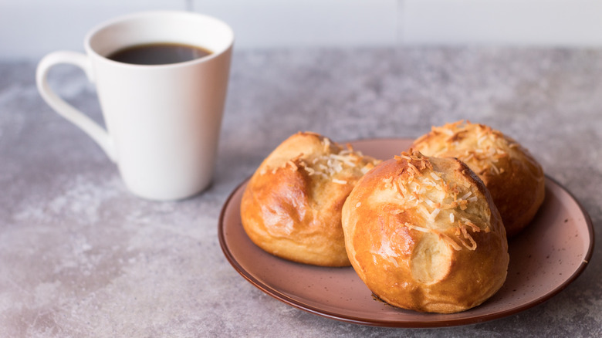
Query: For my lab report, what is the width of the golden brown bread roll seen at (425, 234)?
A) 8.5 cm
B) 16.2 cm
Result: A
Query: Which is at less depth: the mug handle seen at (68, 107) or the golden brown bread roll seen at (425, 234)?
A) the mug handle
B) the golden brown bread roll
Result: B
Query: Give me the range from the camera to the mug rim seen at (150, 15).
A) 61.2 cm
B) 104.6 cm
Result: A
Query: the mug handle seen at (68, 107), width
A) 1.7 cm
B) 3.1 cm
Result: B
Query: How long is the brown ceramic plate seen at (354, 299) from one end to the other?
A) 27.9 cm
B) 11.7 cm
C) 18.1 cm
Result: C
Query: Could you tell me the width of the white ceramic mug seen at (153, 100)?
A) 5.9 cm
B) 10.2 cm
C) 3.4 cm
Result: B
